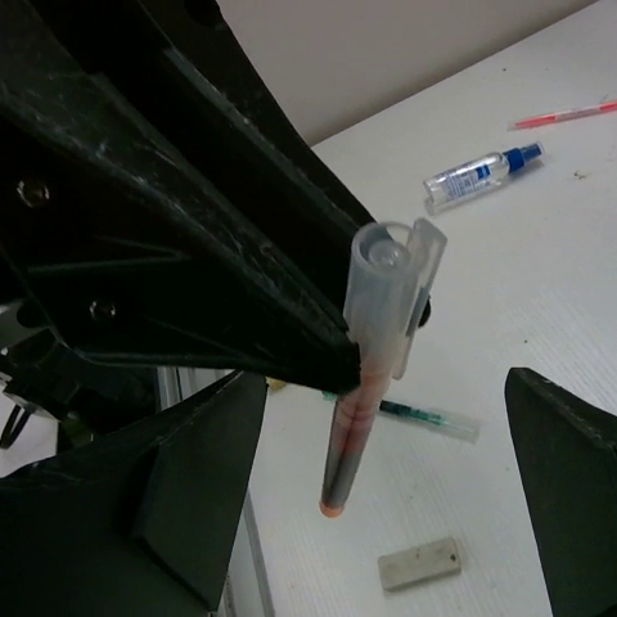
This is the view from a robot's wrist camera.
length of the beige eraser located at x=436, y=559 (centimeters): 5.4
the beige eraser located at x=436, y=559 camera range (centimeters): 33.1
